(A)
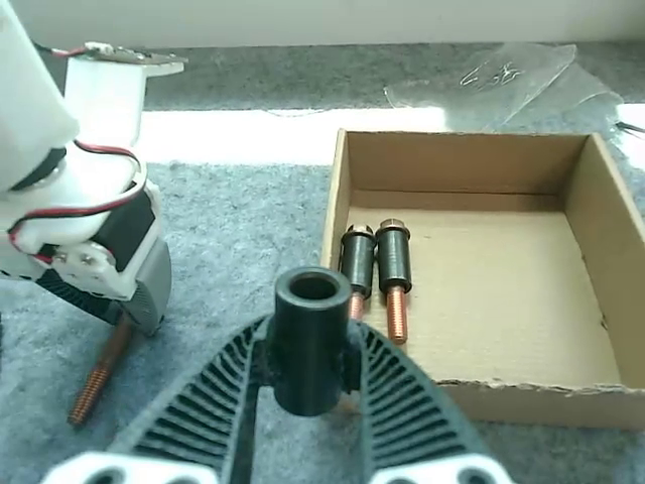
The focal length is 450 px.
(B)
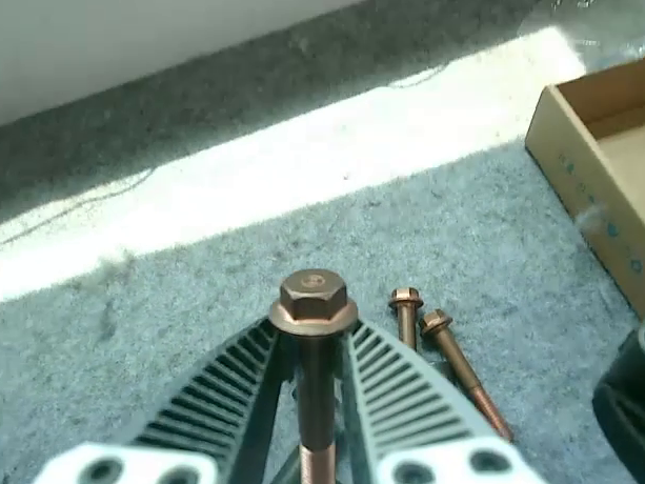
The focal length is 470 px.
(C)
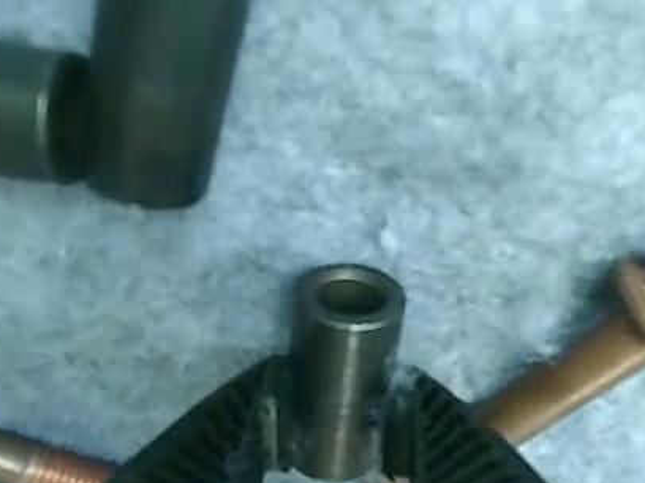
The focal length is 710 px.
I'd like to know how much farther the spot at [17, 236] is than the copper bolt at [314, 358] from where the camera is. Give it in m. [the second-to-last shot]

0.244 meters.

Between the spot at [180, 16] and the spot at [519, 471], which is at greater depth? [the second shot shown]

The spot at [180, 16].

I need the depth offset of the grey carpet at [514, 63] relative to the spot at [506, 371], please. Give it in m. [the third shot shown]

-0.028 meters.

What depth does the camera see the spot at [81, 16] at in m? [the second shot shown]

0.365 meters.

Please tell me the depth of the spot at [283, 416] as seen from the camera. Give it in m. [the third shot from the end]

0.215 meters.

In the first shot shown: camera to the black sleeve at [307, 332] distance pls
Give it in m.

0.101 meters.

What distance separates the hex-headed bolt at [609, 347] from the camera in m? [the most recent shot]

0.107 meters.

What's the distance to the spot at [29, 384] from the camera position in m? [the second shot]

0.294 meters.

